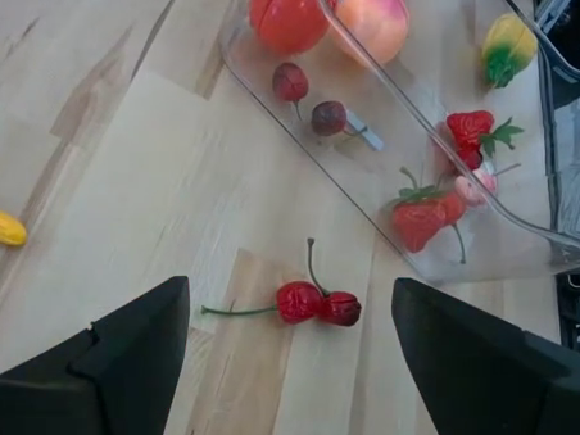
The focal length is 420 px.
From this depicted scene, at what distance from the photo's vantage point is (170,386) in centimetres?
8.7

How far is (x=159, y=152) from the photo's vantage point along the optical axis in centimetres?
22.1

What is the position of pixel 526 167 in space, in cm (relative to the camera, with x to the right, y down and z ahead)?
(21.7, -4.6, 40.1)

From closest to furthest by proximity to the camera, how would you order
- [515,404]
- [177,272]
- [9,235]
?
[515,404], [9,235], [177,272]

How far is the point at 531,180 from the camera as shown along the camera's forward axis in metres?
0.399

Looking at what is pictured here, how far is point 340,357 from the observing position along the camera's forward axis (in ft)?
0.775

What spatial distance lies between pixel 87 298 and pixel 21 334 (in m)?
0.029

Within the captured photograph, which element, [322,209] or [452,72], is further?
[452,72]

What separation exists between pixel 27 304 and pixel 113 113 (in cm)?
10.5

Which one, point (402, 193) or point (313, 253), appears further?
point (402, 193)

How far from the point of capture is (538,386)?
62 mm

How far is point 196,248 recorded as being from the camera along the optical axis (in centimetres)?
21.4

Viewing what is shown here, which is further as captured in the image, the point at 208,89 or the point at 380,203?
the point at 380,203

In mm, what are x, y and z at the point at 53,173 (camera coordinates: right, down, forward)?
(-113, -21, 189)

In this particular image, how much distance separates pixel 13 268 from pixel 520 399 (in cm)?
18.5

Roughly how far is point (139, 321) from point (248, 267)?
0.494 feet

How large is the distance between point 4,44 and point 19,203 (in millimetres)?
85

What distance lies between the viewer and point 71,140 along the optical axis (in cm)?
19.8

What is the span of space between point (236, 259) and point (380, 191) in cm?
12.4

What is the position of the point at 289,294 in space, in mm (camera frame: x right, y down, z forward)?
(-1, 40, 216)

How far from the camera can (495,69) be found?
15.75 inches

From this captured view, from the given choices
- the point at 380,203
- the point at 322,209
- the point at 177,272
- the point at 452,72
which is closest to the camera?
the point at 177,272

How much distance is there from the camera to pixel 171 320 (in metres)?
0.085
